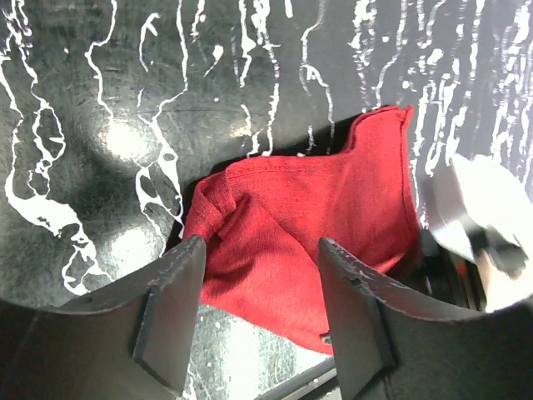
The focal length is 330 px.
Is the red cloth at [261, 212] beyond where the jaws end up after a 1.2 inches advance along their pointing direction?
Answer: Yes.
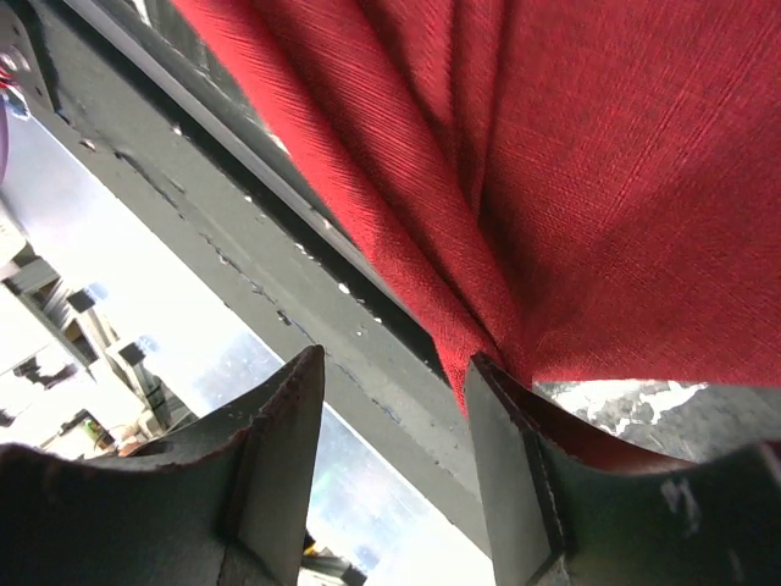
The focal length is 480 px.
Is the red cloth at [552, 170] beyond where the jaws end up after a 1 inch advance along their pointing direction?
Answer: No.
